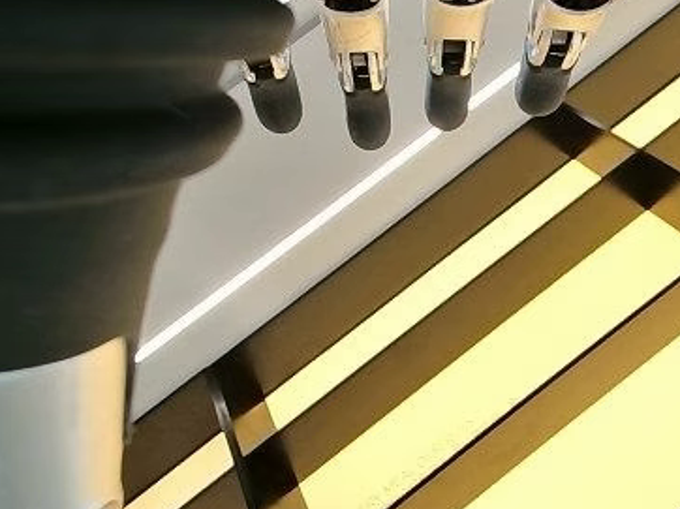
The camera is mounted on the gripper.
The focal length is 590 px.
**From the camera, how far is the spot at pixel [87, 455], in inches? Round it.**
3 in

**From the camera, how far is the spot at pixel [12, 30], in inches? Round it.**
2 in

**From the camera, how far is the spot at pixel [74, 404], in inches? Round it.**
3 in

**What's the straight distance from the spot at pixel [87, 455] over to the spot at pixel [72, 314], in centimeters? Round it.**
2 cm

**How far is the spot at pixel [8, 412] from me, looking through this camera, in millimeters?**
64 mm

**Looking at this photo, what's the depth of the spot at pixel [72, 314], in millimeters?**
64 mm

